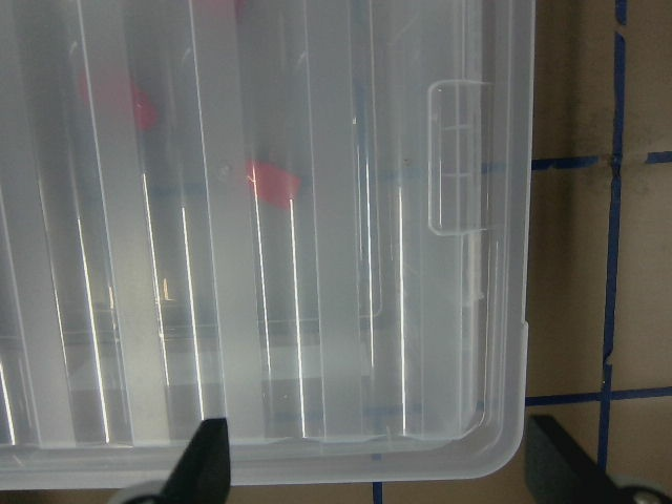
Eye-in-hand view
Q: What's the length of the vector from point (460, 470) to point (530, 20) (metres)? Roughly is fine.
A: 0.26 m
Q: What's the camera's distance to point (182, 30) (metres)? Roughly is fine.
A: Its depth is about 0.32 m.
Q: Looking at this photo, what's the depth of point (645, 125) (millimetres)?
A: I'd estimate 448 mm.
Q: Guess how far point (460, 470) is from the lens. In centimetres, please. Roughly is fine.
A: Estimated at 30 cm.
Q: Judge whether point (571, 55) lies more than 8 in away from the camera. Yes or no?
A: Yes
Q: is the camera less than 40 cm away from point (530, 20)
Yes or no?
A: Yes
